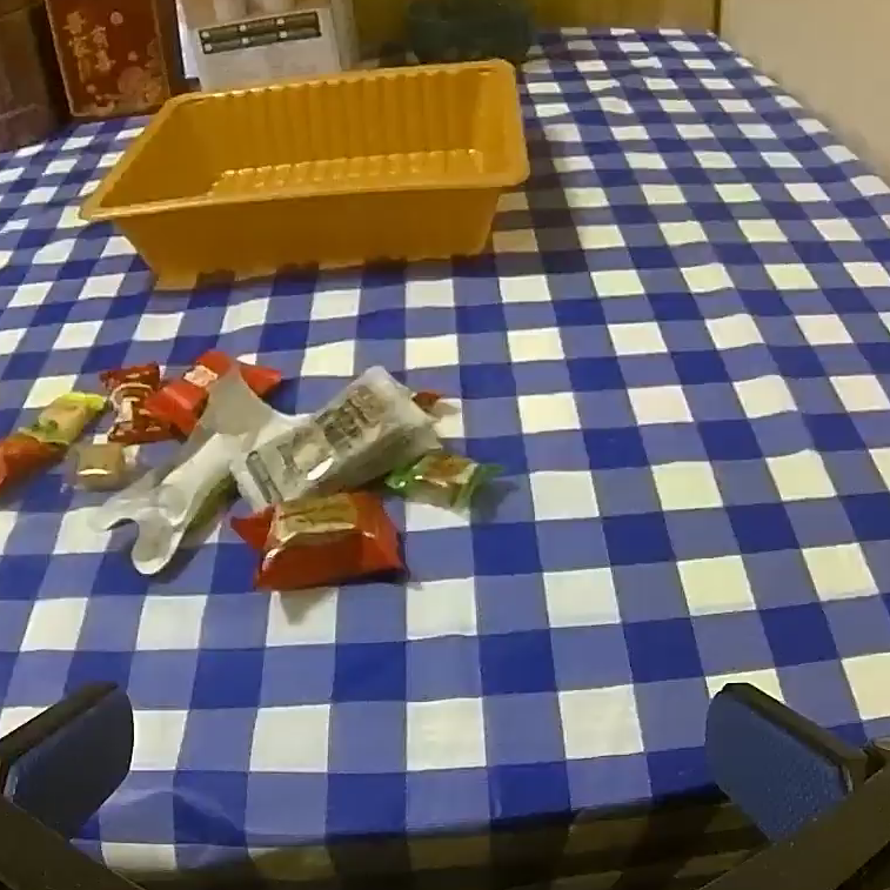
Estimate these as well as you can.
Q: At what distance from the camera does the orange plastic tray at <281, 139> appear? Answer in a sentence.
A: The orange plastic tray at <281, 139> sits about 0.642 m away.
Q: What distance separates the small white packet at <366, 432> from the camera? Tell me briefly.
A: 0.374 m or so.
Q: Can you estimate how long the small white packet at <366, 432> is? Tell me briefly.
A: 0.084 m or so.
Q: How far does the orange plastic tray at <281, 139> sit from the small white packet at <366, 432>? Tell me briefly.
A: 0.372 m or so.
